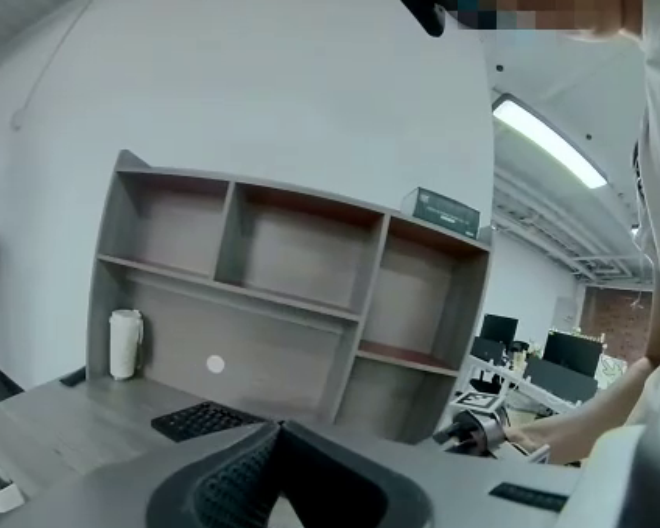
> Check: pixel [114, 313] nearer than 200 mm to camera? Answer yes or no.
No
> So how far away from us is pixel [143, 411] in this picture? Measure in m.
The camera is 0.354 m from pixel [143, 411].
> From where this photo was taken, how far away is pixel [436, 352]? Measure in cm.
Its depth is about 58.3 cm.
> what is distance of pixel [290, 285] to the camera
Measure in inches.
It's roughly 22.6 in from the lens.
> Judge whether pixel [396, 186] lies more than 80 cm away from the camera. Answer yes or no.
No
